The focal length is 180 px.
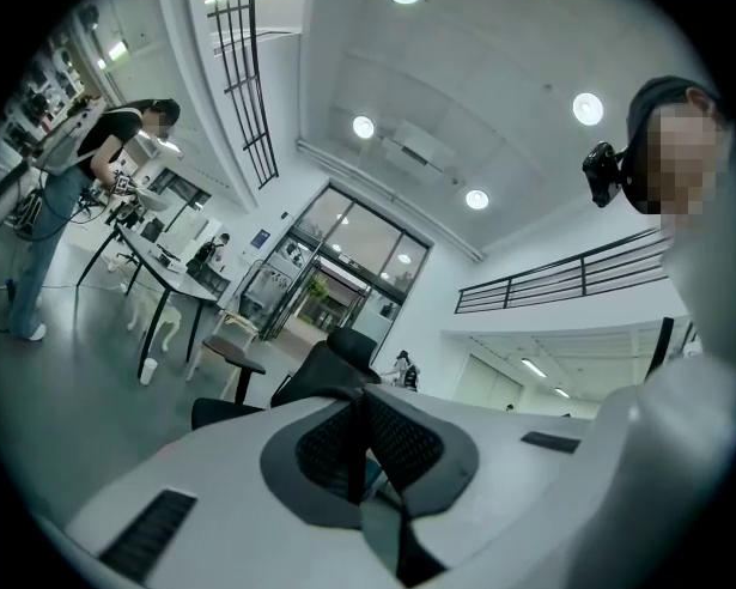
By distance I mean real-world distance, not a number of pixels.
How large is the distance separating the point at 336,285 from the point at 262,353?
8.720 ft

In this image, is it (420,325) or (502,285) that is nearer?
(502,285)

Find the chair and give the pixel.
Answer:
(333, 358)

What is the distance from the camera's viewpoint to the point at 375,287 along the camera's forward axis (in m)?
4.536

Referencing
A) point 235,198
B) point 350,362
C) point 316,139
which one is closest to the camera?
point 350,362

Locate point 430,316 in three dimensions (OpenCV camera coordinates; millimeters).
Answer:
(1578, 567, 4430)

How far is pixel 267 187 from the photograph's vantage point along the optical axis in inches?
154.56

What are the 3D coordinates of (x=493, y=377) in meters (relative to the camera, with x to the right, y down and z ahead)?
(3.959, 2.655, 4.758)

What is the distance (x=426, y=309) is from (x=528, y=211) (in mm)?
3783

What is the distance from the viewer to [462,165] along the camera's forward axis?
11.894 feet

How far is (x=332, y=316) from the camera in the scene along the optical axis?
16.291 feet

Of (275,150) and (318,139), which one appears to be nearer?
(275,150)

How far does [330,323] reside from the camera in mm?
4948

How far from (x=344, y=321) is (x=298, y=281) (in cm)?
148.6

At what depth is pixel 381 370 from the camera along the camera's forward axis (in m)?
4.002

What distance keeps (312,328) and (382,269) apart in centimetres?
252.7

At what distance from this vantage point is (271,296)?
11.828 feet

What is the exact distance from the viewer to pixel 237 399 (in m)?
0.787
